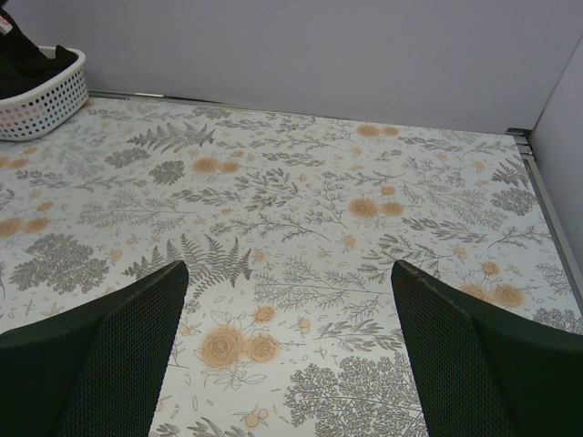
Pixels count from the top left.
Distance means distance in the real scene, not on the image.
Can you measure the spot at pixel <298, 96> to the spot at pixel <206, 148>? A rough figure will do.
9 inches
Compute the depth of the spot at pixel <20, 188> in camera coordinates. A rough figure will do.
21 inches
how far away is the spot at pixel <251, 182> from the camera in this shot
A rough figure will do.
22 inches
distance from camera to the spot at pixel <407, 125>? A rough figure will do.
27 inches
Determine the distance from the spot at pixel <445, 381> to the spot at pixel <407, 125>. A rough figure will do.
26 inches
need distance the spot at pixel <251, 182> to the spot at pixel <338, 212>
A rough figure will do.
6 inches
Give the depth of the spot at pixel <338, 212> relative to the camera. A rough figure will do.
20 inches
